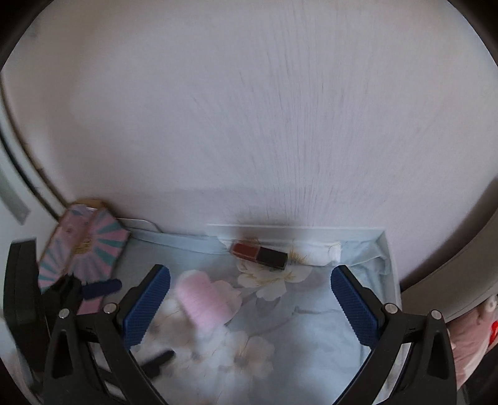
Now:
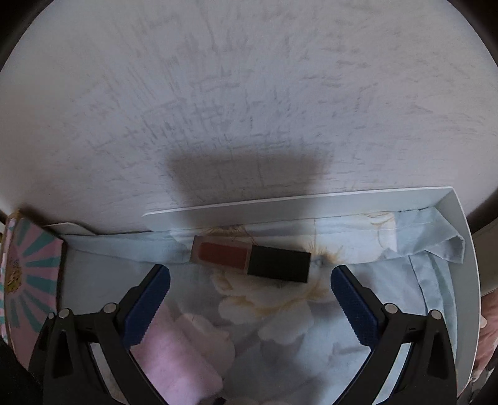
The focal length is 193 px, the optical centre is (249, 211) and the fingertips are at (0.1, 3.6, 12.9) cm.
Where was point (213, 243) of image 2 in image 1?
[241, 244]
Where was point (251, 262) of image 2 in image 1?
[258, 256]
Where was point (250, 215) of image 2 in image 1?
[261, 232]
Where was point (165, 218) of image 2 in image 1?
[217, 229]
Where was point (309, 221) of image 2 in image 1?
[290, 239]
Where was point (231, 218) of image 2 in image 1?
[251, 233]
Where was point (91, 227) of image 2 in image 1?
[158, 227]
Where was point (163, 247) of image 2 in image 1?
[211, 244]
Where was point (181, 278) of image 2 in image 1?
[219, 261]
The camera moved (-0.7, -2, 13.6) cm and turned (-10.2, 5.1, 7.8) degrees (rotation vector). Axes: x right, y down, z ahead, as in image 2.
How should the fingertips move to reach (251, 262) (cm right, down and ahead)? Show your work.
Same point in image 1: (258, 256)
Lens distortion: small
With the camera's turn undone = (258, 256) rotated by (10.2, -5.1, -7.8) degrees = (244, 220)
Parallax in y = 220 - 262 = -42 px
Pixels from centre = 220 - 211 = 9 px
Depth = (focal length * move down - pixels from centre * move ahead) / parallax = (193 * (-2) - 9 * 13.6) / (-42) = (-386 - 122.4) / (-42) = -508.4 / (-42) = 12.1 cm
Right of the camera = (x - centre x) * depth / focal length = (251 - 249) * 12.1 / 193 = 0.1 cm
Down from the camera = (y - centre y) * depth / focal length = (262 - 211) * 12.1 / 193 = 3.2 cm
Offset = (right, down, depth) - fingertips = (0.1, 3.2, 12.1) - (0.1, 3.6, 12.9) = (0.0, -0.4, -0.8) cm
Between the fingers? yes
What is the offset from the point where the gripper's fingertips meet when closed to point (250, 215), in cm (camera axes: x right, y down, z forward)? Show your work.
Same point in image 1: (261, 232)
Lens distortion: too large to triangulate
Estimated depth ≈ 13.4 cm
Right of the camera = (x - centre x) * depth / focal length = (250 - 249) * 13.4 / 193 = 0.1 cm
Down from the camera = (y - centre y) * depth / focal length = (215 - 211) * 13.4 / 193 = 0.3 cm
Offset = (right, down, depth) - fingertips = (0.1, 0.3, 13.4) - (0.1, 3.6, 12.9) = (0.0, -3.3, 0.5) cm
Between the fingers? no
